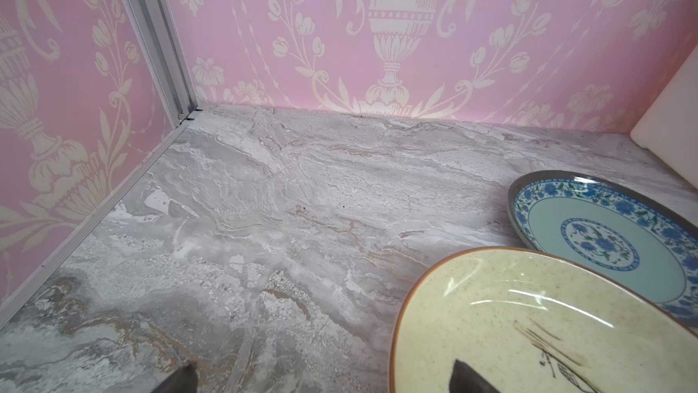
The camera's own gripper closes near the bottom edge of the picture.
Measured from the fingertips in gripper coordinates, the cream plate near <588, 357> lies 6.4 inches right, 1.9 inches down and 1.7 inches forward.
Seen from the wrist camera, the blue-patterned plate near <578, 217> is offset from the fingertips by 9.4 inches right.
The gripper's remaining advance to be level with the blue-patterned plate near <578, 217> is 6.1 inches.
